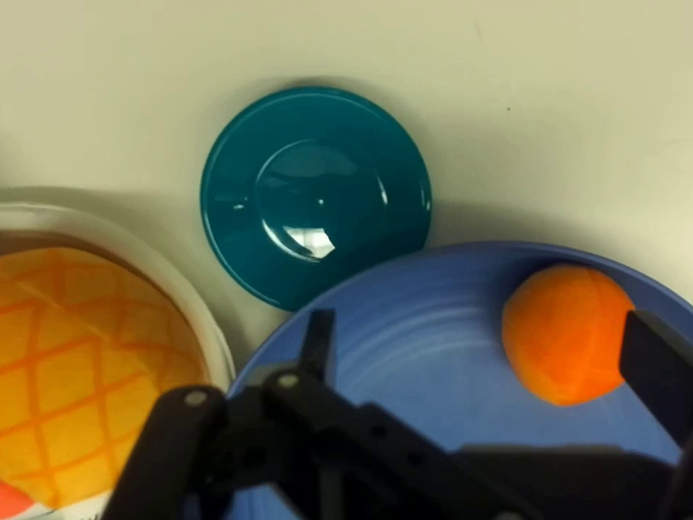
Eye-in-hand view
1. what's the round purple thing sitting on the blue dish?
it's orange, not purple, and looks like a soft toy
2. So how far away from us is the point at (436, 351) in this picture?
25cm
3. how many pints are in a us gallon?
8 pints
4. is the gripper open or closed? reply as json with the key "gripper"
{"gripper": "open"}
5. Judge whether the pineapple plushie at (39, 360) lies more than 8cm away from the camera. True or false?
True
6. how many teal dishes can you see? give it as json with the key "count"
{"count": 1}
